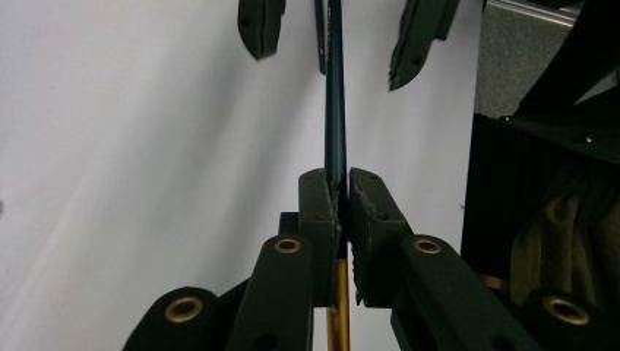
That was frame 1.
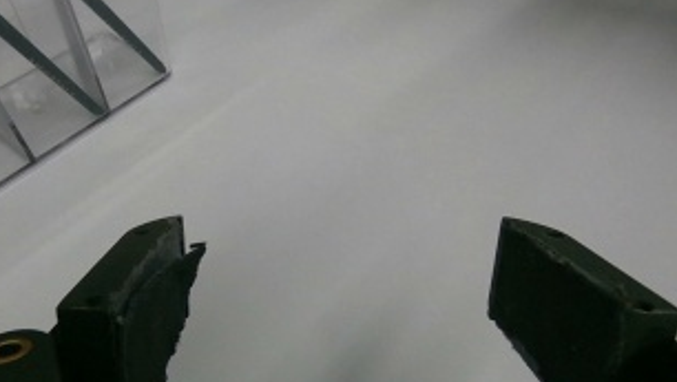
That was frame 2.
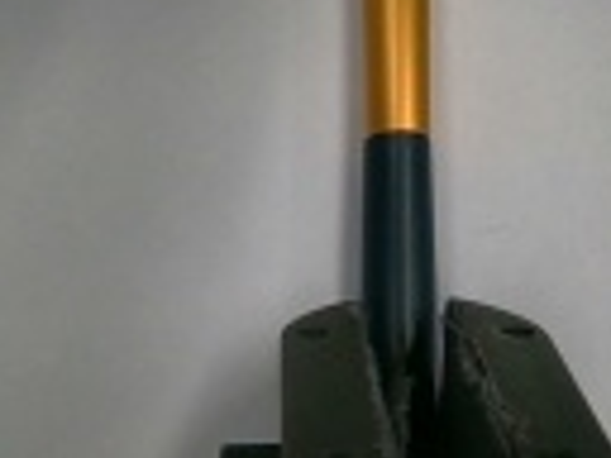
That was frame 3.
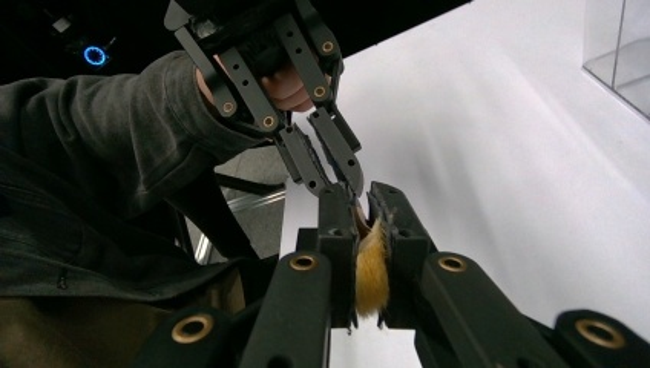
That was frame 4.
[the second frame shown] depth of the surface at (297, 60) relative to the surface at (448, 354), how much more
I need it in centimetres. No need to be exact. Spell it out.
Nine centimetres.
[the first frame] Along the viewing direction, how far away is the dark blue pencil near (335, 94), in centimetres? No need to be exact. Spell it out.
Ten centimetres.
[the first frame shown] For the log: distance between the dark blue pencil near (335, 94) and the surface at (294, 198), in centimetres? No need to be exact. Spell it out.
Twelve centimetres.
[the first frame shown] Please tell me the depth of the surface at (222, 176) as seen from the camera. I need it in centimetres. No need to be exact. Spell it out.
Twenty-one centimetres.
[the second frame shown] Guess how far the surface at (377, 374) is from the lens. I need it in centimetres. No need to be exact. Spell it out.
Seventeen centimetres.
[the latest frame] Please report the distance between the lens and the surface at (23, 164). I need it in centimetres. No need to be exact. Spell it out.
Thirty-three centimetres.
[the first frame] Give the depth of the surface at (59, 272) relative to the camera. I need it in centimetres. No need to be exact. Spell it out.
Eighteen centimetres.
